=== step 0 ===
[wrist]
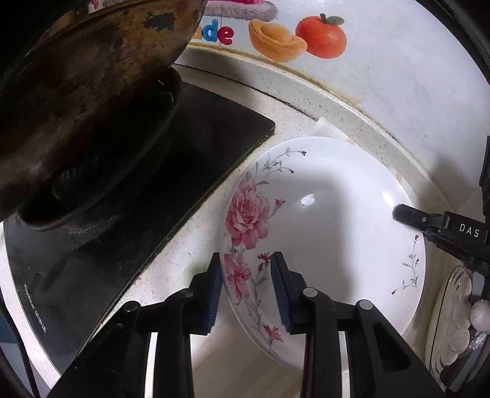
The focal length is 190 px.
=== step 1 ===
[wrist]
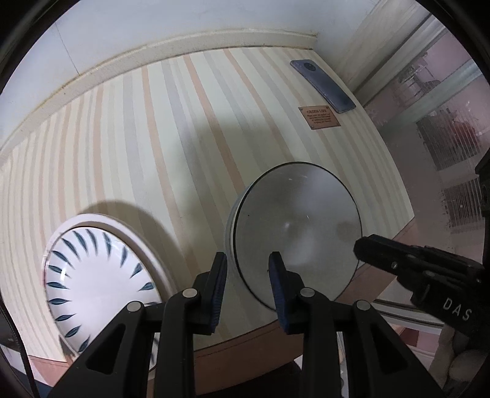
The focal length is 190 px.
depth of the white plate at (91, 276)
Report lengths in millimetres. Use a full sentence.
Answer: Measured from the camera, the white plate at (91, 276) is 155 millimetres away.
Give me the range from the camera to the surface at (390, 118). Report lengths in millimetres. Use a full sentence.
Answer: From the lens, the surface at (390, 118) is about 347 millimetres away.
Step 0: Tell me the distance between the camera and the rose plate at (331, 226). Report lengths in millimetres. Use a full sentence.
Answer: Looking through the camera, the rose plate at (331, 226) is about 176 millimetres away.
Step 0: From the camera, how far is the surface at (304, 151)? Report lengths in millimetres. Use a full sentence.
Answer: The camera is separated from the surface at (304, 151) by 169 millimetres.
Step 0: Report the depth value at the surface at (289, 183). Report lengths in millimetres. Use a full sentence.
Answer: The camera's distance to the surface at (289, 183) comes out to 167 millimetres.
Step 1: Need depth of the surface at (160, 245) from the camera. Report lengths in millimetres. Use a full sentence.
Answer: The image puts the surface at (160, 245) at a depth of 197 millimetres.
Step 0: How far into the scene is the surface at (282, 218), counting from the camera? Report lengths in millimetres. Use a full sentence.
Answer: Measured from the camera, the surface at (282, 218) is 164 millimetres away.
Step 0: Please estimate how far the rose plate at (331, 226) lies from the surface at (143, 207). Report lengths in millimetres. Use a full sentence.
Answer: Between the rose plate at (331, 226) and the surface at (143, 207), the distance is 183 millimetres.
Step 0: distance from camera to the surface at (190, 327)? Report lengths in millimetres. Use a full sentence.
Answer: Measured from the camera, the surface at (190, 327) is 63 millimetres away.
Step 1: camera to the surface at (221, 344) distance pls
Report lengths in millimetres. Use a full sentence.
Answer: The camera sees the surface at (221, 344) at a depth of 185 millimetres.
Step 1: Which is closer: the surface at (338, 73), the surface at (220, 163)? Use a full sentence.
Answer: Of the surface at (338, 73) and the surface at (220, 163), the lower depth value goes to the surface at (220, 163).
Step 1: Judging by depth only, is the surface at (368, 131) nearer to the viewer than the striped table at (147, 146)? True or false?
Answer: false
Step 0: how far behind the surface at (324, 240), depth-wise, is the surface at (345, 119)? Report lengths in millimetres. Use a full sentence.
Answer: The depth of the surface at (345, 119) minus the depth of the surface at (324, 240) comes out to 47 millimetres.
